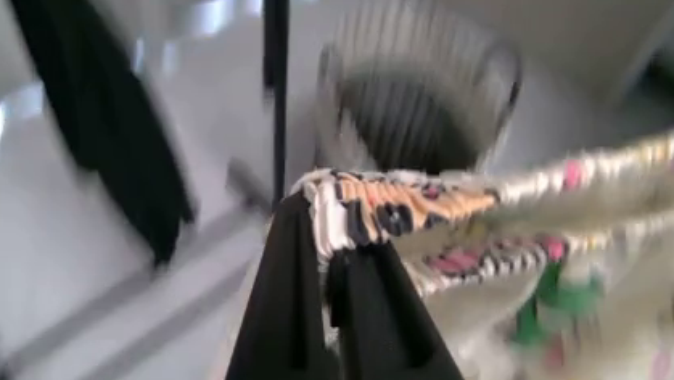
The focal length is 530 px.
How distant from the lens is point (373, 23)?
1.130 m

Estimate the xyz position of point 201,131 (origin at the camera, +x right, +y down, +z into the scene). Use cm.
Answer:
(-37.6, -16.1, 142.5)

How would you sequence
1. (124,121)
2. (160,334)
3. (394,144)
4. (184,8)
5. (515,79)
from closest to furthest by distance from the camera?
(124,121), (515,79), (160,334), (394,144), (184,8)

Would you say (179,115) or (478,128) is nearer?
(478,128)

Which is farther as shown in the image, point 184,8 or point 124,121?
point 184,8

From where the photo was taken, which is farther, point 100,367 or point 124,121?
point 100,367

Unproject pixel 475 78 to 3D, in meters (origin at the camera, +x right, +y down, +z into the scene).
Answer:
(0.254, -0.207, 1.028)

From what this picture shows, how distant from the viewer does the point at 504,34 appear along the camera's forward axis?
5.752 ft

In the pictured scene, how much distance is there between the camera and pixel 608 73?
1.609 metres

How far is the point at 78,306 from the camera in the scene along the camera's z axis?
3.600 ft

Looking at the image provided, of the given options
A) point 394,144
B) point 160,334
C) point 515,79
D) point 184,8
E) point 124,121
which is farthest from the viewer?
point 184,8

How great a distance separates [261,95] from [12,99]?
27.18 inches

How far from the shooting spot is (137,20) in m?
1.437

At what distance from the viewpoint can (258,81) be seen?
155.7 cm

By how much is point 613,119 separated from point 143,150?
143.8cm

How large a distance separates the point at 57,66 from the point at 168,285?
2.308ft

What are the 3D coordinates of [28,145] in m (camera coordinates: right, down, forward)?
(-0.826, -0.120, 1.317)

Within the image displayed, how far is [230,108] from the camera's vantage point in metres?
1.485

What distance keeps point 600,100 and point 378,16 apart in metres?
0.879

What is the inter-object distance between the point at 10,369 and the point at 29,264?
24.7cm

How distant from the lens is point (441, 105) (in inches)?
46.58

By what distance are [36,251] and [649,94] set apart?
180.0cm

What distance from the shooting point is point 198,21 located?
1611 mm
